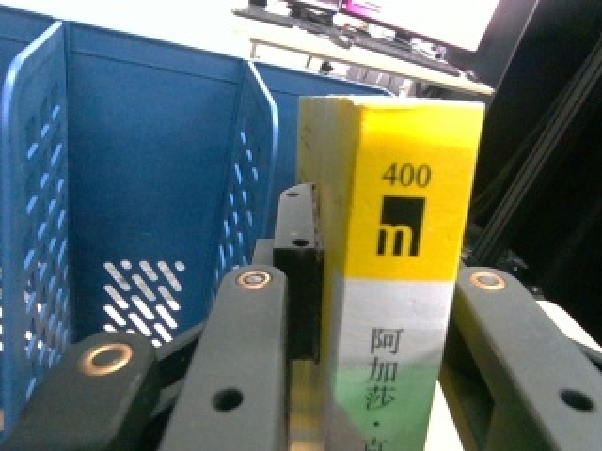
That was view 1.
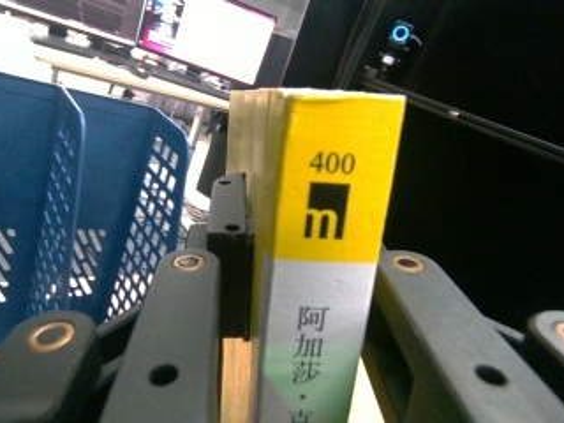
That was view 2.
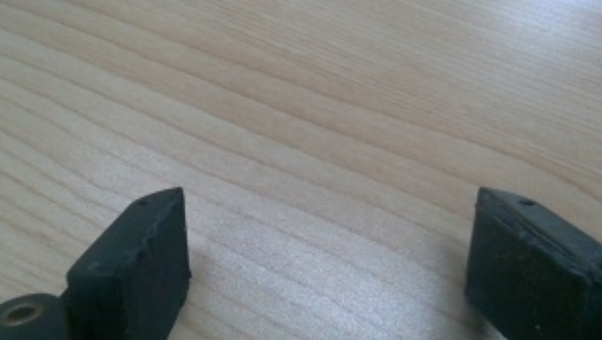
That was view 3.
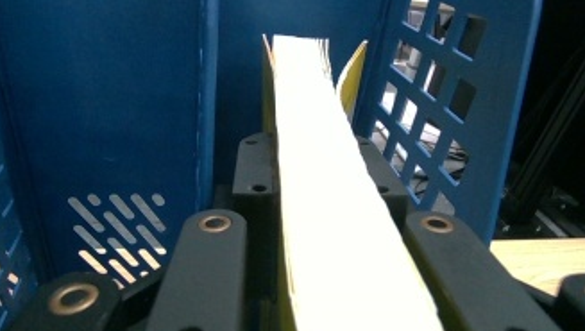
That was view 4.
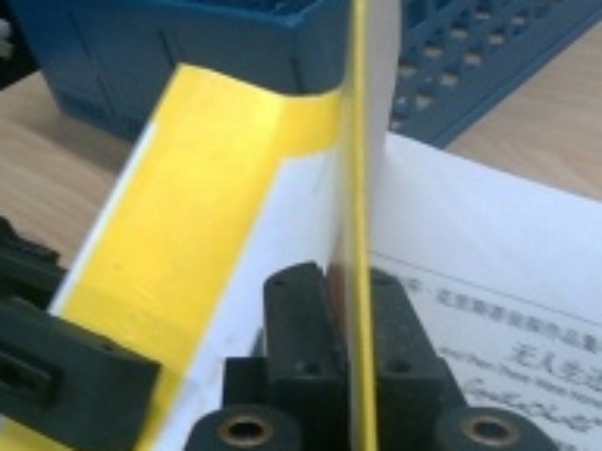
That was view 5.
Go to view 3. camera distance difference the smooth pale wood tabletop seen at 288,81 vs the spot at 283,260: 1.2 in
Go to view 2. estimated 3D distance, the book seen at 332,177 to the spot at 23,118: 12.4 in
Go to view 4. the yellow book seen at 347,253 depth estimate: 2.7 in
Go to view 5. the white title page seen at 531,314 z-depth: 6.3 in
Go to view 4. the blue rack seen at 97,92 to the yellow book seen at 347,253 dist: 5.8 in
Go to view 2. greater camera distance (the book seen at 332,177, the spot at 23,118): the spot at 23,118
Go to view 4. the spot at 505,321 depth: 2.2 in
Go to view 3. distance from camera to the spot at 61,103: 5.3 in
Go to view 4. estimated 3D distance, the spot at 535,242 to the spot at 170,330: 20.0 in
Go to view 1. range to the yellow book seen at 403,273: 2.5 in
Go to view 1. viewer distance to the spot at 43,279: 6.9 in
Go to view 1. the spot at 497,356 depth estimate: 2.3 in
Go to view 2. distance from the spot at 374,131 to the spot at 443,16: 62.7 in
